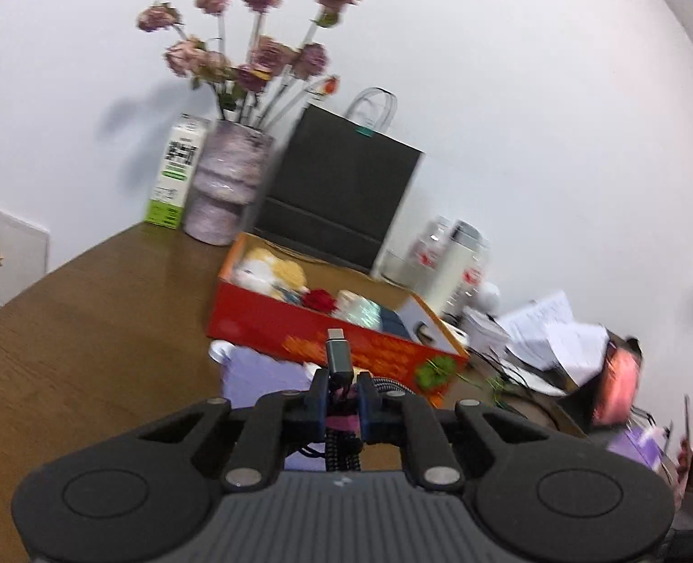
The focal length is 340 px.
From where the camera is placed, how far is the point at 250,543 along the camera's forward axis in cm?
3.9

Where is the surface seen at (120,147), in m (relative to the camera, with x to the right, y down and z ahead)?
(-0.519, -0.314, 0.604)

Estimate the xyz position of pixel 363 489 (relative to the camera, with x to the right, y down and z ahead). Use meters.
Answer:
(0.003, 0.038, 0.054)

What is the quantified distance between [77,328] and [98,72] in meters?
0.699

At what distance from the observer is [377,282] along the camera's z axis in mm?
591

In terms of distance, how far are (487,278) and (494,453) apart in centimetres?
83.6

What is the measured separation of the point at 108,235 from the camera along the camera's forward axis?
0.666 meters

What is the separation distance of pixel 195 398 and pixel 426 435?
252mm

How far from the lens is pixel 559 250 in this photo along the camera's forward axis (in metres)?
0.828

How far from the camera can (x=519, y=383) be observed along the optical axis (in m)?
0.568

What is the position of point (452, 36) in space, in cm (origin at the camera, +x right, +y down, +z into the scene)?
(25.1, -58.2, 61.0)

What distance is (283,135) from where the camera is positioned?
650 millimetres

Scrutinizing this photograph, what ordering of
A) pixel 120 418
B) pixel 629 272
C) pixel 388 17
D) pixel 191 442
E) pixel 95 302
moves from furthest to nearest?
pixel 629 272 → pixel 388 17 → pixel 95 302 → pixel 120 418 → pixel 191 442

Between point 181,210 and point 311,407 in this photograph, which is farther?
point 181,210

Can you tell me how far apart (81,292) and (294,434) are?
1.225 feet

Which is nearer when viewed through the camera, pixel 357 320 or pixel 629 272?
pixel 357 320

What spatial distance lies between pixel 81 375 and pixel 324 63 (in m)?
0.550

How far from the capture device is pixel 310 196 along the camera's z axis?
0.618 meters

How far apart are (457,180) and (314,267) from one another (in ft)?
1.367

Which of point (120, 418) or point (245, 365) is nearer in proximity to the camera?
point (120, 418)

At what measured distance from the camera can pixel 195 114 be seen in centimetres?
61.4

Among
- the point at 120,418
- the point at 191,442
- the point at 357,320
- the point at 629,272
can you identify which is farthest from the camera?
the point at 629,272

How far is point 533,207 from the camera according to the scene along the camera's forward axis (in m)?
0.777
